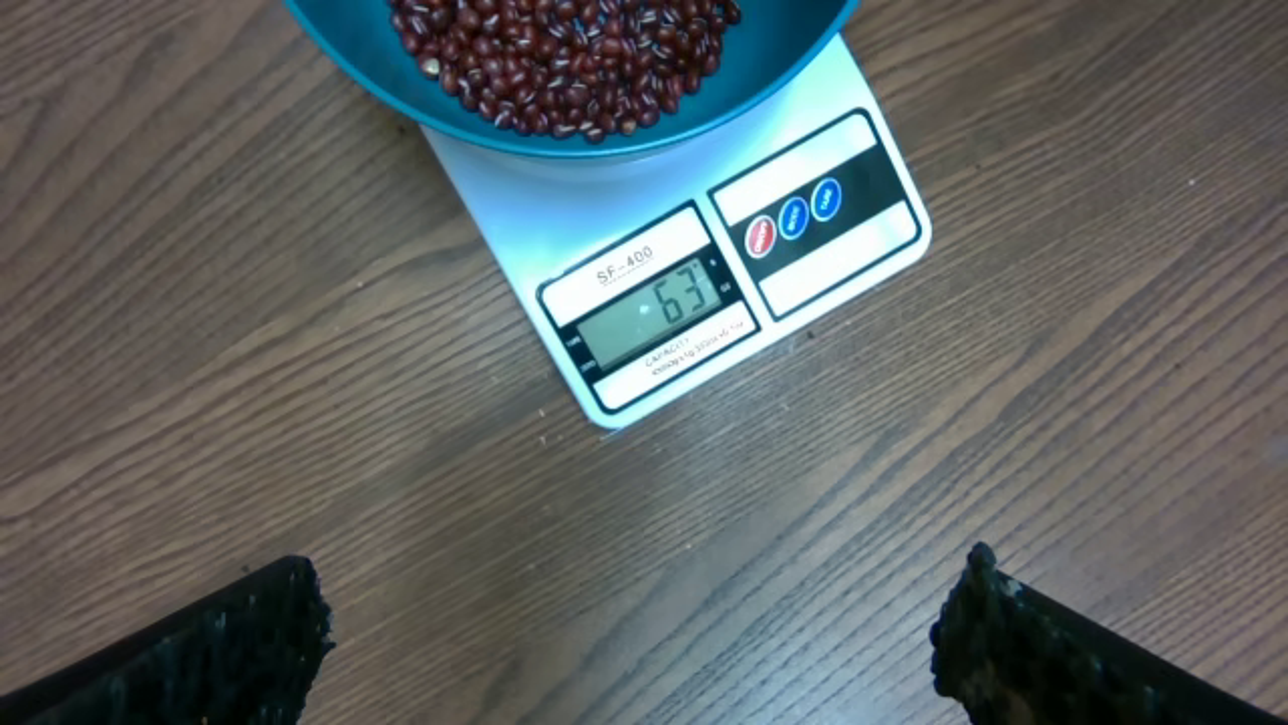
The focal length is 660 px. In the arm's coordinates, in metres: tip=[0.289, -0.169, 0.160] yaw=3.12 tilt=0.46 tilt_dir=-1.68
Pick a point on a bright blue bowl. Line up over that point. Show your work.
Bright blue bowl: pixel (785, 31)
Going straight down, the gripper lands at: (625, 451)
Offset right in the image ≈ 0.045 m
Offset up in the image ≈ 0.134 m
Image right, in the arm's axes = (cos(yaw), sin(yaw)) = (cos(3.12), sin(3.12)) = (-1.000, 0.022)
Image up, in the arm's axes = (-sin(yaw), cos(yaw)) = (-0.022, -1.000)
Move = offset right * image right + offset up * image up = 0.045 * (-1.000, 0.022) + 0.134 * (-0.022, -1.000) = (-0.048, -0.133) m
Goal = tip + move = (0.289, -0.169) + (-0.048, -0.133) = (0.241, -0.302) m
Distance to move = sqrt((-0.048)^2 + (-0.133)^2) = 0.141 m
Lined up before the move (within 0.02 m)? 0.141 >= 0.02, so no
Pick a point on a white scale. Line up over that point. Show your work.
White scale: pixel (681, 250)
Going straight down, the gripper lands at: (625, 451)
Offset right in the image ≈ 0.019 m
Offset up in the image ≈ 0.077 m
Image right, in the arm's axes = (cos(yaw), sin(yaw)) = (cos(3.12), sin(3.12)) = (-1.000, 0.022)
Image up, in the arm's axes = (-sin(yaw), cos(yaw)) = (-0.022, -1.000)
Move = offset right * image right + offset up * image up = 0.019 * (-1.000, 0.022) + 0.077 * (-0.022, -1.000) = (-0.021, -0.077) m
Goal = tip + move = (0.289, -0.169) + (-0.021, -0.077) = (0.268, -0.246) m
Distance to move = sqrt((-0.021)^2 + (-0.077)^2) = 0.080 m
Lined up before the move (within 0.02 m)? 0.080 >= 0.02, so no
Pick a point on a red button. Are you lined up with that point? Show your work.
Red button: pixel (761, 232)
Going straight down, the gripper lands at: (625, 451)
Offset right in the image ≈ 0.049 m
Offset up in the image ≈ 0.085 m
Image right, in the arm's axes = (cos(yaw), sin(yaw)) = (cos(3.12), sin(3.12)) = (-1.000, 0.022)
Image up, in the arm's axes = (-sin(yaw), cos(yaw)) = (-0.022, -1.000)
Move = offset right * image right + offset up * image up = 0.049 * (-1.000, 0.022) + 0.085 * (-0.022, -1.000) = (-0.051, -0.084) m
Goal = tip + move = (0.289, -0.169) + (-0.051, -0.084) = (0.238, -0.253) m
Distance to move = sqrt((-0.051)^2 + (-0.084)^2) = 0.098 m
Lined up (within 0.02 m)? 0.098 >= 0.02, so no
